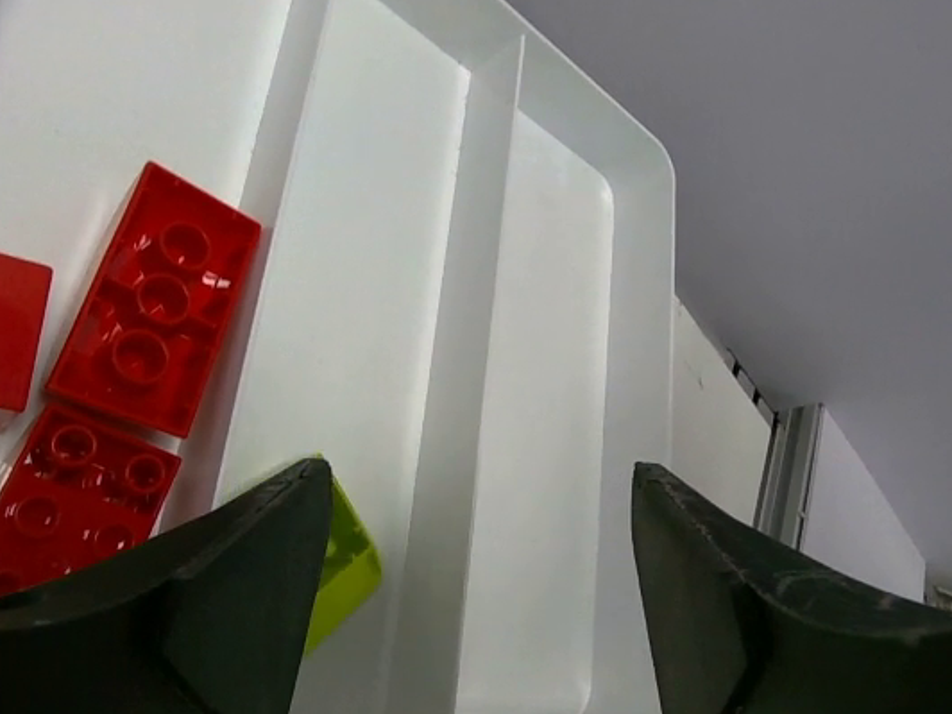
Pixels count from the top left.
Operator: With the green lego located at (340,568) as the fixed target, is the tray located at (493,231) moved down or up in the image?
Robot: down
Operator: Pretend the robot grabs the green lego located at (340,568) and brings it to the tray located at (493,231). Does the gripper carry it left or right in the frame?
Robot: right
